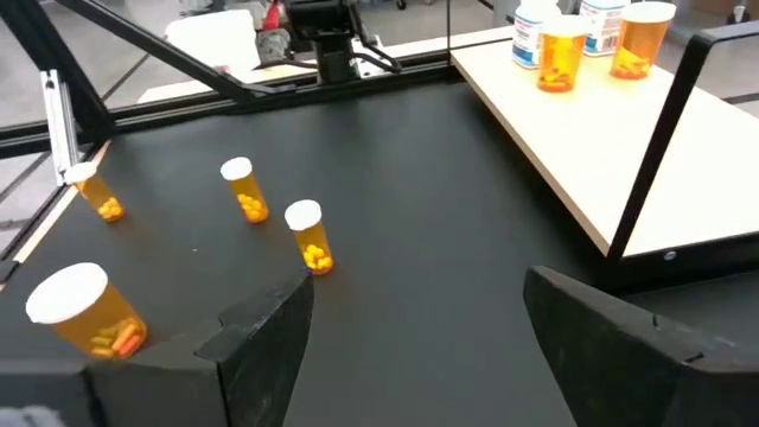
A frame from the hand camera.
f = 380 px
If this camera image were flipped horizontally twice, which side of the white cap @ x=69, y=291 would the white bottle @ x=525, y=30 be on: right or left? Answer: right
If I widen the canvas only on the side opposite where the white cap @ x=69, y=291 lies relative to the gripper, do I extend the left or right edge? Answer: right
